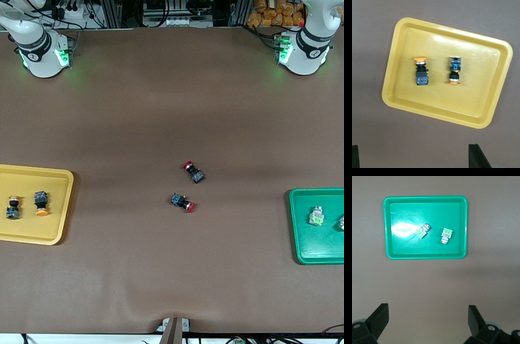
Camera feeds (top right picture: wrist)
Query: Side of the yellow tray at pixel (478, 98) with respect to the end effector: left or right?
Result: right
